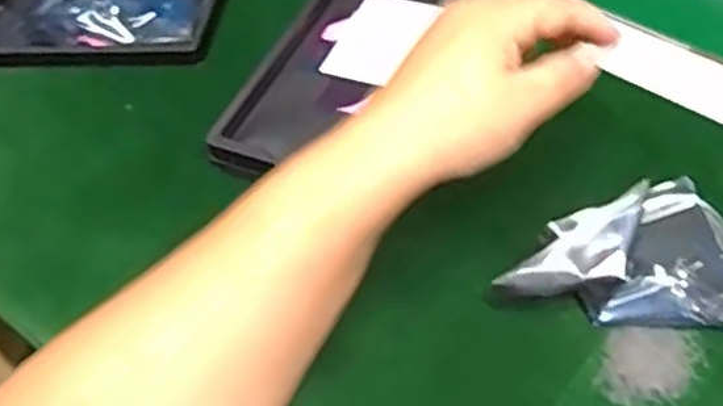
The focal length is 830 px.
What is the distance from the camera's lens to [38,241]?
1.607 feet

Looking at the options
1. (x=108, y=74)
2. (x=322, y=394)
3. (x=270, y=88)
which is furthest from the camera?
(x=108, y=74)

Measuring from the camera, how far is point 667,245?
0.385 meters

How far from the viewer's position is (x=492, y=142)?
0.337 m

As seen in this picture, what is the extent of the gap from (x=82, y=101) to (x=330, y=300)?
25.9 cm

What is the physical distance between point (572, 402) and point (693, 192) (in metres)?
0.125

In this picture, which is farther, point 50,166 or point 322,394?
point 50,166

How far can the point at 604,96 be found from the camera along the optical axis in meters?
0.422

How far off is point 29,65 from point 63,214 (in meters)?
0.117

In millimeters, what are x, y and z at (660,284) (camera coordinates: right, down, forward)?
(141, 39, 377)

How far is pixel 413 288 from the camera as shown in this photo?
400 millimetres

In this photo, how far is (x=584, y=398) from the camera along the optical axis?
359 millimetres

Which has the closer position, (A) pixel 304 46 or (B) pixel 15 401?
(B) pixel 15 401

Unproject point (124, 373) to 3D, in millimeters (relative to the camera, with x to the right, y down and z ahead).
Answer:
(-84, 62, 328)

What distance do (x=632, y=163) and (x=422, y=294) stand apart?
125 millimetres

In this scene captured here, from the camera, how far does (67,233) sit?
0.489 meters

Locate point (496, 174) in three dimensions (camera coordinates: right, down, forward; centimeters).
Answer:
(6.9, -1.5, 41.2)

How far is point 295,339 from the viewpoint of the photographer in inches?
13.48

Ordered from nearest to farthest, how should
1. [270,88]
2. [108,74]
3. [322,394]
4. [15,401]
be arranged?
[15,401] < [322,394] < [270,88] < [108,74]

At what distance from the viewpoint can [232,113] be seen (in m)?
0.471

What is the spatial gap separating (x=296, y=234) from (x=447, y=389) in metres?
0.105

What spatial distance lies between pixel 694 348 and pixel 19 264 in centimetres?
35.3
